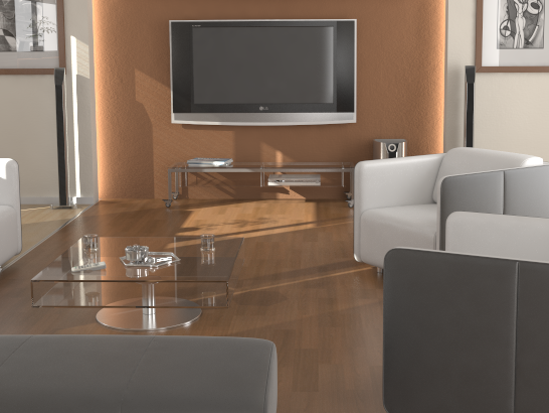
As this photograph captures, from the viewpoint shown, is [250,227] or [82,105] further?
[82,105]

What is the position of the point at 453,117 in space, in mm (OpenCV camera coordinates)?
(1502, -745, 7411)

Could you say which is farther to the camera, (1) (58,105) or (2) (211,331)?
(1) (58,105)

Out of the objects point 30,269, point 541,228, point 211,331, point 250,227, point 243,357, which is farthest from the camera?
point 250,227

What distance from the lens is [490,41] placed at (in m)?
7.28

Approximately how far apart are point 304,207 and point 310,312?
2940 millimetres

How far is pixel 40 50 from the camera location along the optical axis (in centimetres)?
746

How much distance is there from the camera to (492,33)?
23.8 feet

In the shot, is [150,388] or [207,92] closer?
[150,388]

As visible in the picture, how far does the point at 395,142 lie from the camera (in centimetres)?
741

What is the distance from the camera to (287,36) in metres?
7.51

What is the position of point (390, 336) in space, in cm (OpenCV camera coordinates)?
(41, 45, 313)

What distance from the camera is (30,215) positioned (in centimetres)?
721

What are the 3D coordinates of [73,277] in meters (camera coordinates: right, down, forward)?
(-0.92, 0.32, 4.12)

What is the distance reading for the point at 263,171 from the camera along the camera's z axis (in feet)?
24.2

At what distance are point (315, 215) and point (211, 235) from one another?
2.54 metres

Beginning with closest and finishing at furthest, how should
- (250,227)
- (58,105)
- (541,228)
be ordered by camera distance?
1. (541,228)
2. (250,227)
3. (58,105)

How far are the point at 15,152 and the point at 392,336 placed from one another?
17.4 ft

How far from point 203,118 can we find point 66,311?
11.0 ft

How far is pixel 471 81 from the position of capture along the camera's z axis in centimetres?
713

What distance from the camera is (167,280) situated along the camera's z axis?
406 cm

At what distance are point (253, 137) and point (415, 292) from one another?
191 inches

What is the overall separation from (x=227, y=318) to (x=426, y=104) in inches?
150
